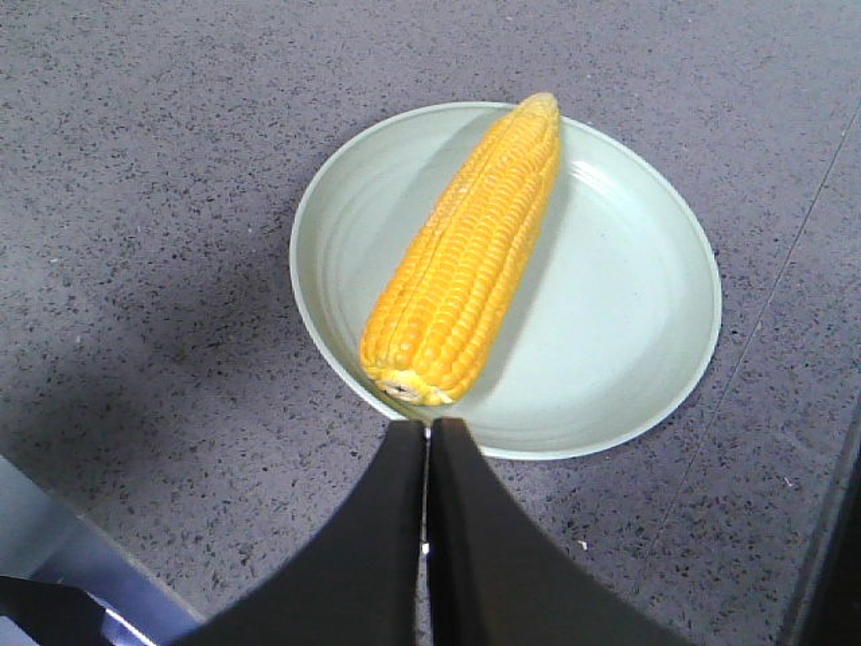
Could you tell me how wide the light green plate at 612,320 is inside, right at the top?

188 millimetres

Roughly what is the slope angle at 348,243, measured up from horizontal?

22°

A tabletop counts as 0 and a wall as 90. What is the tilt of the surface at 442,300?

5°

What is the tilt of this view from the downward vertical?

31°

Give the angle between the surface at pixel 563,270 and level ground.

3°

